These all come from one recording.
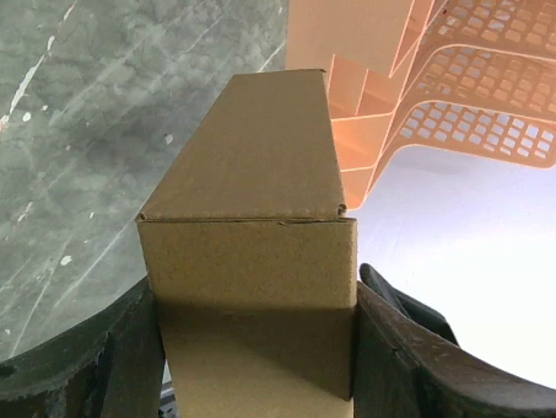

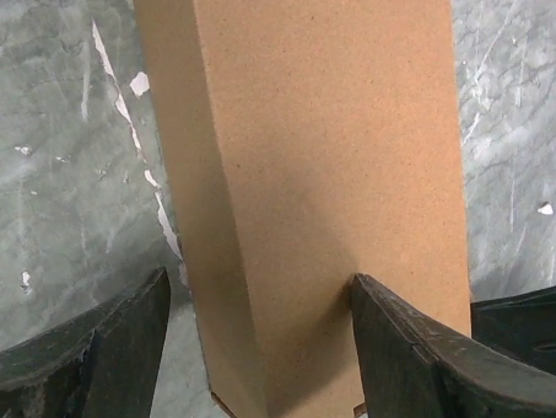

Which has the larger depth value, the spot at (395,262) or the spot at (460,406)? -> spot at (395,262)
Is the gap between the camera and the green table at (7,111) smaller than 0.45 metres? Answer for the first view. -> yes
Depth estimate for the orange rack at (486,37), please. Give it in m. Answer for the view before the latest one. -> 0.519
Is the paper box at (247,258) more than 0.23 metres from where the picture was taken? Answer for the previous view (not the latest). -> no
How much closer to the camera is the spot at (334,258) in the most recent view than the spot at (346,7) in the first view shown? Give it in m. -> 0.189
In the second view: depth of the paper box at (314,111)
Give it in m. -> 0.135
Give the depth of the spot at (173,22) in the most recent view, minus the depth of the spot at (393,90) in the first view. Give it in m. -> -0.311
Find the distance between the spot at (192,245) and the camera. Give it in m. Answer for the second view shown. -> 0.161
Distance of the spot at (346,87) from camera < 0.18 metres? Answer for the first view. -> no
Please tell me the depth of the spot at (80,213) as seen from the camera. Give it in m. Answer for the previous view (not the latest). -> 0.253
